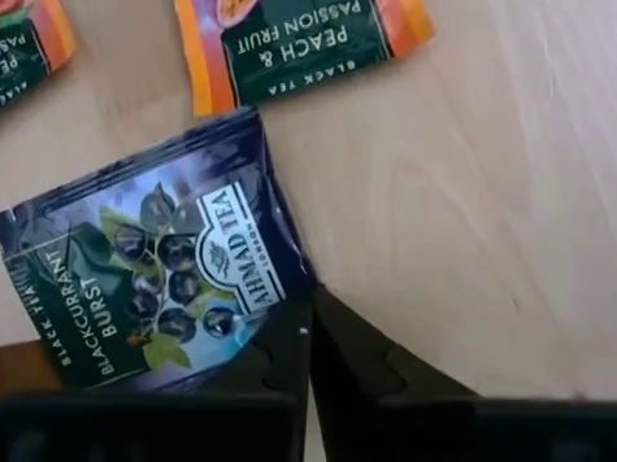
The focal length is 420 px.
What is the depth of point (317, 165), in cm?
10.1
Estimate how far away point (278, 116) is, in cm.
10.4
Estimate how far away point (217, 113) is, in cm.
10.6
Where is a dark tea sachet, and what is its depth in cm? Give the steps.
Pixel: (156, 260)
Edge pixels: (33, 321), (287, 211)
Apparent size = √((287 − 33)² + (321 − 211)²) = 277 px
Real size ≈ 6.9 cm
Distance from the camera = focal length × real size / apparent size = 420 × 6.9 / 277 = 10.5 cm
